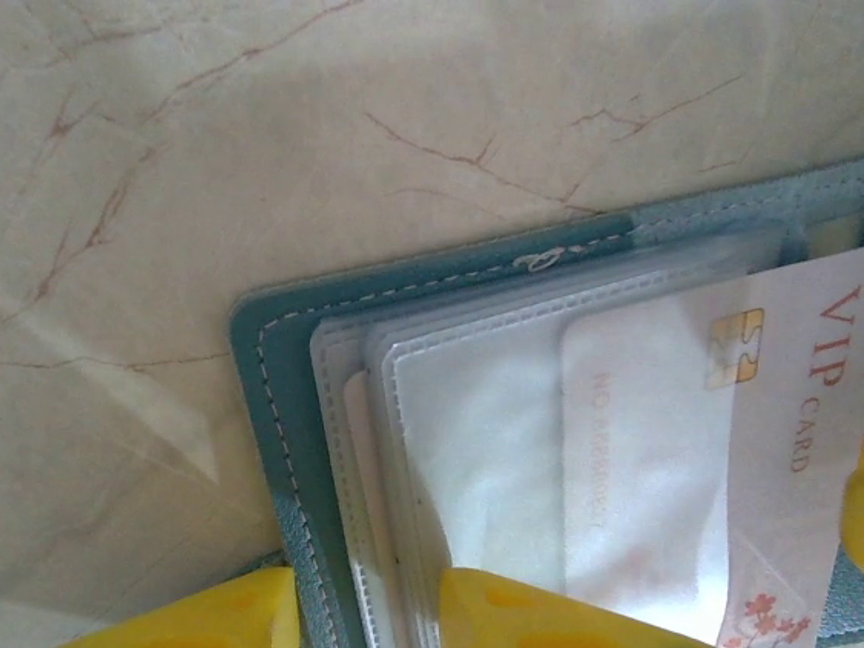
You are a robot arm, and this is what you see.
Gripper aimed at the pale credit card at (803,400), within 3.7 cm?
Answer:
No.
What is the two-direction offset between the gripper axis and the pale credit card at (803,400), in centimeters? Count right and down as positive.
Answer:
[7.1, -2.6]
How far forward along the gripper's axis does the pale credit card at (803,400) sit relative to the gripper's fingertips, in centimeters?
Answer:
1.7
